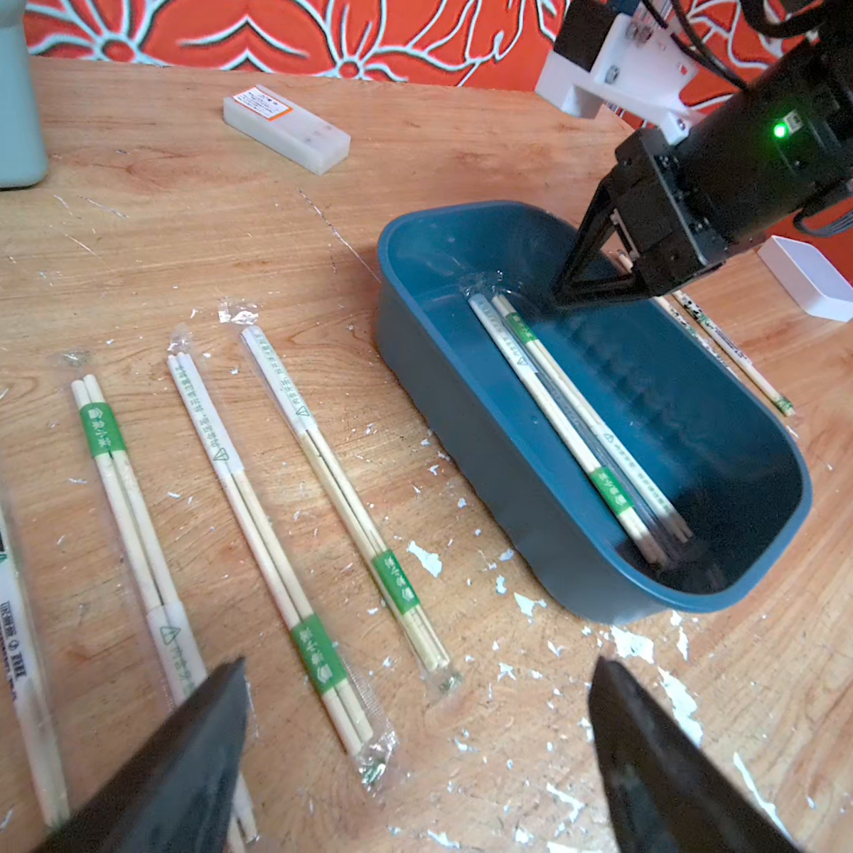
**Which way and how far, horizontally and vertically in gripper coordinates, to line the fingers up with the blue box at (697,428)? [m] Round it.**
0.18 right / 0.05 down

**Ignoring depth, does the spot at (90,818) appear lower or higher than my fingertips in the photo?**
lower

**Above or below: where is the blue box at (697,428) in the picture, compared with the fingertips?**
above

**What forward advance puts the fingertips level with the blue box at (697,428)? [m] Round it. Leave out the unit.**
0.20

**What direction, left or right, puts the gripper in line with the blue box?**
right

